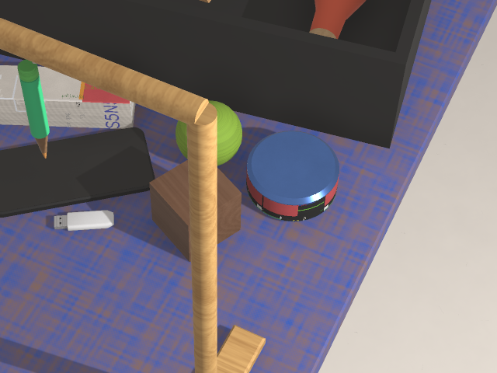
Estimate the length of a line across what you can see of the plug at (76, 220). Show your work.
True size ≈ 5.3 cm
Opposite edges: (55, 222), (113, 218)
Size in the image = √((113 − 55)² + (222 − 218)²) = 58 px
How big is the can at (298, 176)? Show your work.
True size ≈ 8.4 cm
Opposite edges: (246, 176), (338, 176)
Size in the image = 338 − 246 = 92 px
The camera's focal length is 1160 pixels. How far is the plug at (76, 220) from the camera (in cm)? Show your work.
Distance = focal length × true size ÷ size in the image = 1160 × 5.3 ÷ 58 = 106.0 cm
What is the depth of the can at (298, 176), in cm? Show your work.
Distance = focal length × true size ÷ size in the image = 1160 × 8.4 ÷ 92 = 105.9 cm
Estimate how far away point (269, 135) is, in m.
1.08
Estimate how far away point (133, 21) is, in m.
1.08
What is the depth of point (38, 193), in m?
1.07
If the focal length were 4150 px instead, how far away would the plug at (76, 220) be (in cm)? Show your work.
Distance = focal length × true size ÷ size in the image = 4150 × 5.3 ÷ 58 = 379.2 cm
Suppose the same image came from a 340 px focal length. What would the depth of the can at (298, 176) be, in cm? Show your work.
Distance = focal length × true size ÷ size in the image = 340 × 8.4 ÷ 92 = 31.0 cm
